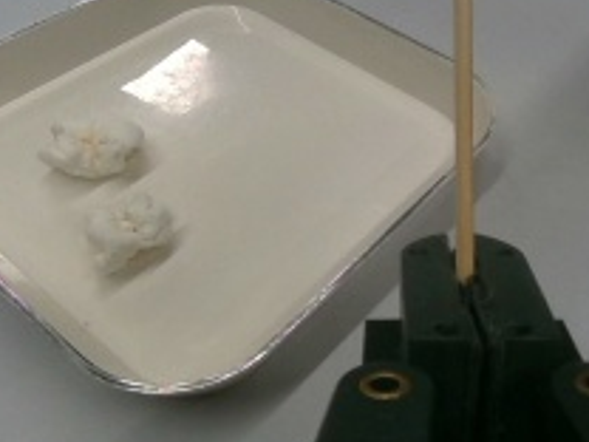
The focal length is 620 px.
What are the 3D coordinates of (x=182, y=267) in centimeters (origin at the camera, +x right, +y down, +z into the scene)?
(-3.1, 1.4, 18.3)

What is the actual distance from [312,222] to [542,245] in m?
0.07

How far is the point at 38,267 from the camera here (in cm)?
18.6

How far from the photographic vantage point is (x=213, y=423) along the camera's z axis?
15.4cm

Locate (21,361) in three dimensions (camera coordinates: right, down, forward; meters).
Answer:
(-0.069, 0.036, 0.169)

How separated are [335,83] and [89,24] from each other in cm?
9.2

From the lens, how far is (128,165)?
210 mm

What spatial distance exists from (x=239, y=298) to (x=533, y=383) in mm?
113

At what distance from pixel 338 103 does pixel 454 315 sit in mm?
156

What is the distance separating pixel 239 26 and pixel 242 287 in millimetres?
126

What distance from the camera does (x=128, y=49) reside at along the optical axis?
24.9 cm

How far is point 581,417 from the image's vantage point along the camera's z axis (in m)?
0.06

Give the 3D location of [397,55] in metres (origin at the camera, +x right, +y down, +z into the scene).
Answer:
(0.038, -0.060, 0.224)

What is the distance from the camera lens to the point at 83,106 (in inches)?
9.04

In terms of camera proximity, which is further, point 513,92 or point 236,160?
point 513,92

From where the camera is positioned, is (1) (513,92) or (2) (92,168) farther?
(1) (513,92)

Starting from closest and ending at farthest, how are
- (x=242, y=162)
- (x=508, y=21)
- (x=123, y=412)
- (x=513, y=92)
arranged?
(x=123, y=412)
(x=242, y=162)
(x=513, y=92)
(x=508, y=21)

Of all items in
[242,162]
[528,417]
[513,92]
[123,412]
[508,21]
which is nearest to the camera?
[528,417]

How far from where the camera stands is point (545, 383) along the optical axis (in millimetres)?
69

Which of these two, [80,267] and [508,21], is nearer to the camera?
[80,267]

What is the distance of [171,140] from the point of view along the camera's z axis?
21.7 cm

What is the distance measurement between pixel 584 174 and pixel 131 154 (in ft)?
0.49

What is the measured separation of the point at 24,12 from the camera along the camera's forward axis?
0.890 feet
